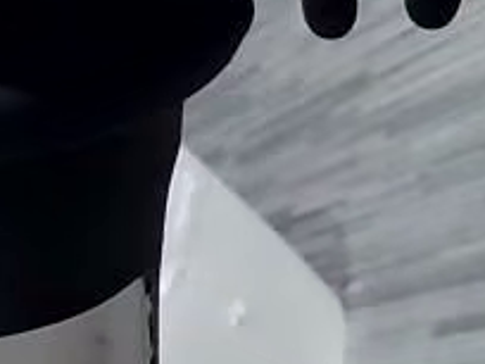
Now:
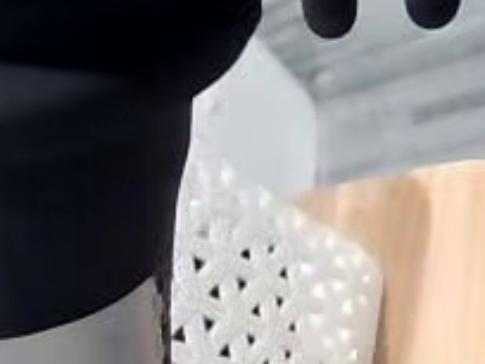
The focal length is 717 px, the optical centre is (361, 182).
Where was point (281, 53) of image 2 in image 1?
[313, 261]
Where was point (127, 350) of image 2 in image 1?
on the gripper
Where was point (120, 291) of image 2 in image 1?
on the gripper
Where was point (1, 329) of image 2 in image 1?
on the gripper
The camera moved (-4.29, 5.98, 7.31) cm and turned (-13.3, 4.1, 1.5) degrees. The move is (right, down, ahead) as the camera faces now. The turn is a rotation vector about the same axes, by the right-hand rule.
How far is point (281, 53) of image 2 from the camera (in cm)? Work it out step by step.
Same point in image 1: (313, 261)
Lens distortion: small
With the camera's turn undone = (313, 261) rotated by (13.3, -4.1, -1.5) degrees = (261, 96)
Disparity in y = 96 - 53 = 43 px
Pixels from centre = 96 - 182 = -86 px
Depth = (focal length × move down - pixels from centre × move ahead) / disparity = (717 × 5.98 - (-86) × 7.31) / 43 = (4287.66 - (-628.66)) / 43 = 4916.32 / 43 = 114.3 cm
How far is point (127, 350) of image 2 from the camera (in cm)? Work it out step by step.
Same point in image 1: it moves with the camera, so can't triangulate
Estimated depth ≈ 7.3 cm
